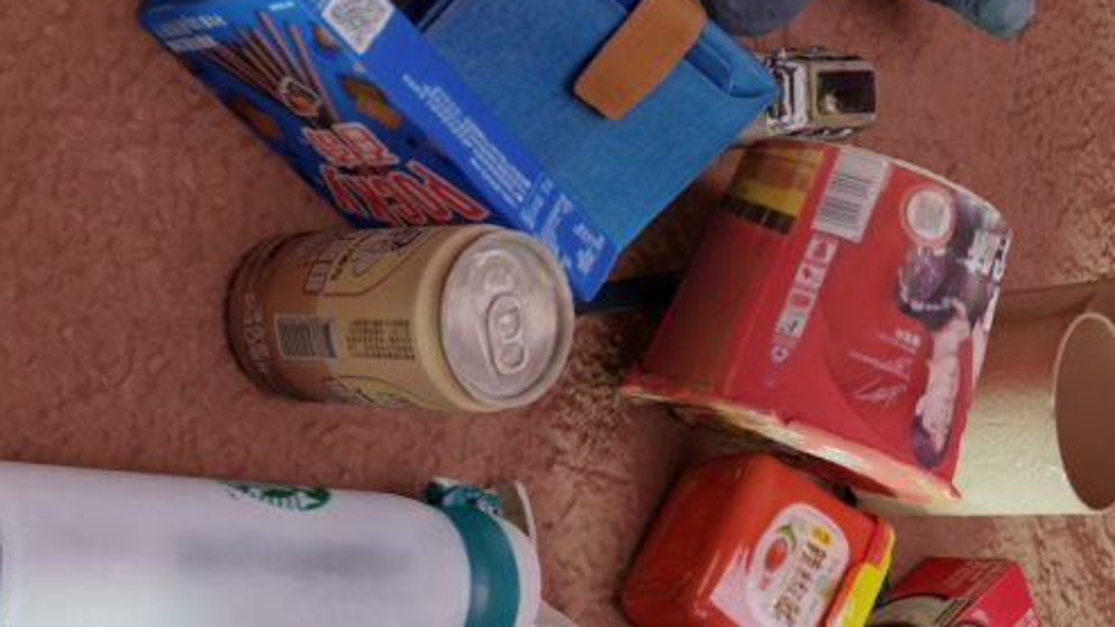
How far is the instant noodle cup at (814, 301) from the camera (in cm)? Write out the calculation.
Opposite edges: (631, 367), (958, 496)
Real size ≈ 13.6 cm
Size in the image = √((958 - 631)² + (496 - 367)²) = 352 px
Focal length ≈ 2080 px
Distance from the camera = focal length · real size / size in the image = 2080 · 13.6 / 352 = 80.4 cm
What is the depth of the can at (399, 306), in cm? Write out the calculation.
Opposite edges: (225, 317), (576, 317)
Real size ≈ 11.4 cm
Size in the image = 576 - 225 = 351 px
Distance from the camera = focal length · real size / size in the image = 2080 · 11.4 / 351 = 67.6 cm
